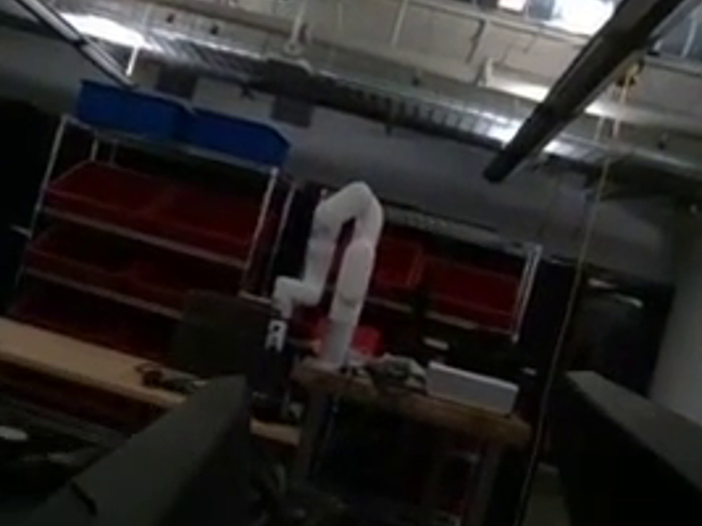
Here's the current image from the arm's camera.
Q: Say how much deeper pixel <653, 238> sits than pixel <227, 414>.
a: 7.29 meters
b: 10.54 meters
c: 5.04 meters
A: c
Q: Checking: how far is pixel <450, 369> from my camera right now?
a: 9.41 meters
b: 5.20 meters
c: 2.87 meters
A: c
Q: What's the depth to pixel <3, 353>?
a: 5.58 meters
b: 2.75 meters
c: 1.35 meters
A: b
Q: Ranking pixel <240, 345> and pixel <487, 153> by distance from the camera, which comes out farther?
a: pixel <487, 153>
b: pixel <240, 345>
A: a
